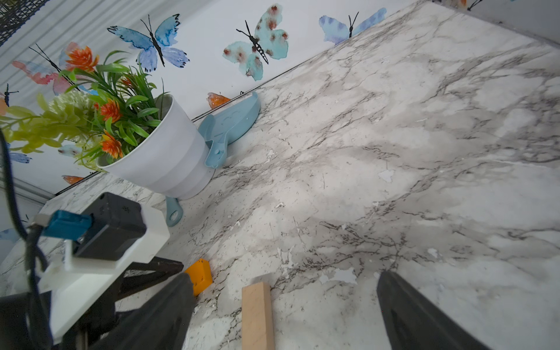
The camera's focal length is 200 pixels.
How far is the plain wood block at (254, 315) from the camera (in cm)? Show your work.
Actual size ≈ 2.8 cm
Endpoints: (241, 316), (272, 315)
Size in pixels = √((272 − 241)² + (316 − 315)²) = 31 px
Depth = focal length × actual size / size in pixels = 200 × 2.8 / 31 = 18.1 cm
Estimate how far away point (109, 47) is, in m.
0.400
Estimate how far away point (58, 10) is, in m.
0.353
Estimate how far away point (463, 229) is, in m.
0.160
